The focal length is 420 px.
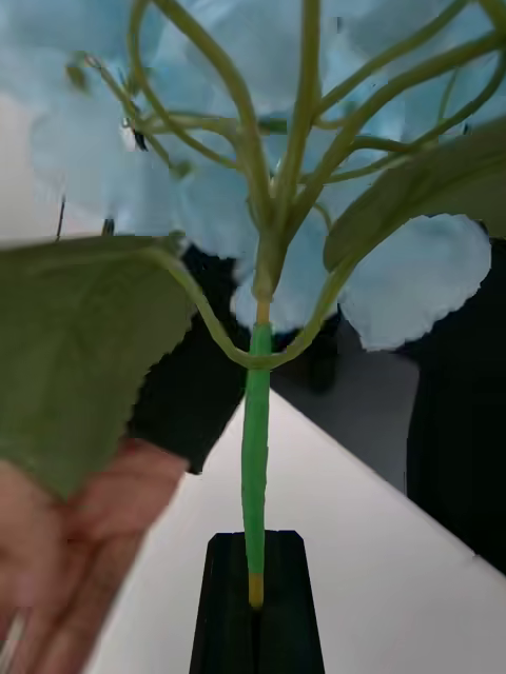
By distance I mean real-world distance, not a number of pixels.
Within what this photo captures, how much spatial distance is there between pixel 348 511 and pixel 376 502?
3.3cm

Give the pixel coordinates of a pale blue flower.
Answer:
(226,200)

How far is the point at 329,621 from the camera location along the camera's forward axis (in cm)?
34.0

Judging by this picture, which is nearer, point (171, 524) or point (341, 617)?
point (341, 617)

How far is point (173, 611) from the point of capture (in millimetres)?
352

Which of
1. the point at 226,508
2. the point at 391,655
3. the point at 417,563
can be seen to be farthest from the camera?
the point at 226,508

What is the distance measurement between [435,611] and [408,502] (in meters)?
0.105

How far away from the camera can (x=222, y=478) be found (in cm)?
46.7

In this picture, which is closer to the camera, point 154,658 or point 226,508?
point 154,658

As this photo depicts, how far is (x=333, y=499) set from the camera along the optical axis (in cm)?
43.8

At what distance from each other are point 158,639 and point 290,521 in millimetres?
155

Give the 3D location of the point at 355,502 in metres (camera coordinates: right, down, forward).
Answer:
(0.114, 0.173, 0.434)

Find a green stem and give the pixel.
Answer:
(254,442)

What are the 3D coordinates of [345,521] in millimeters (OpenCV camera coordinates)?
(99, 186, 417)

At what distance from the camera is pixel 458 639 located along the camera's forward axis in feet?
1.068

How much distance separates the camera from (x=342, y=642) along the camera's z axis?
327 millimetres

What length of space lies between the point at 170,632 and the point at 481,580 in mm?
273

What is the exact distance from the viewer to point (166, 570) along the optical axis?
38.1 centimetres

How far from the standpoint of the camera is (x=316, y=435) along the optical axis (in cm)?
51.6
